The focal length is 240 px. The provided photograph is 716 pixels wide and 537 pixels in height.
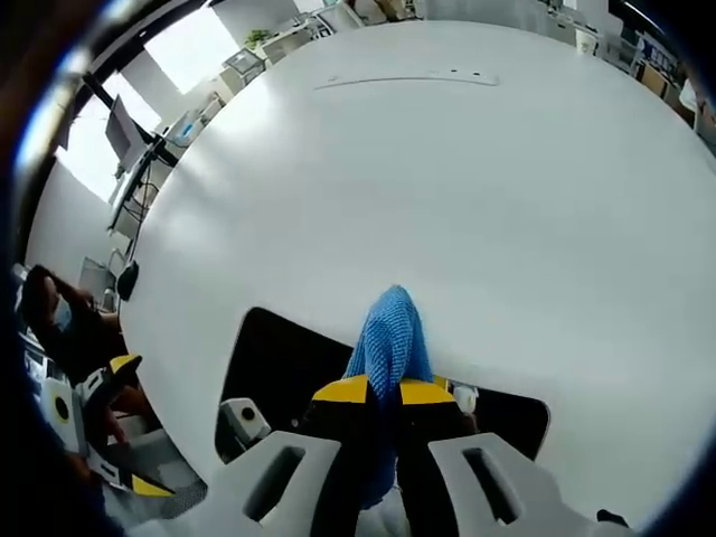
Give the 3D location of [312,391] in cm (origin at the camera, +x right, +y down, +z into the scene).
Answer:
(-3.8, 7.9, 13.8)

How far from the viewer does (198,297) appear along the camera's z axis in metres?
0.21

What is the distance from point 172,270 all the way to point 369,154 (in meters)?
0.30

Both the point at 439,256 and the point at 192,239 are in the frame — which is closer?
the point at 439,256

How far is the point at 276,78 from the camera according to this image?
1.385 ft

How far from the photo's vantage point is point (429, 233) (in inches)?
6.20

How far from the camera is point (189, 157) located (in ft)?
1.36

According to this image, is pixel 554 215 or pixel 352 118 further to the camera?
pixel 352 118

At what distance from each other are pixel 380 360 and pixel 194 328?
0.711 ft

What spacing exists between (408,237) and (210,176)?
34.6 cm

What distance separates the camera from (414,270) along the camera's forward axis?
0.496 ft

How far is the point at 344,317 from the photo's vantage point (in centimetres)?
15.2

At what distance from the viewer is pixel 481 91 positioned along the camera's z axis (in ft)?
0.67

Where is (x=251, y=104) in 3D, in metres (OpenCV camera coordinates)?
(-0.274, -0.383, 0.387)

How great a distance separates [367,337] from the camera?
4.10 inches

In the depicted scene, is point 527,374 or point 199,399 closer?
point 527,374

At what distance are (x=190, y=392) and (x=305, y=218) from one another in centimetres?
22.1

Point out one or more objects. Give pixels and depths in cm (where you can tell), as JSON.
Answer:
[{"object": "blue cloth", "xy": [389, 341], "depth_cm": 10.0}, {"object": "mirror", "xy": [280, 364]}]
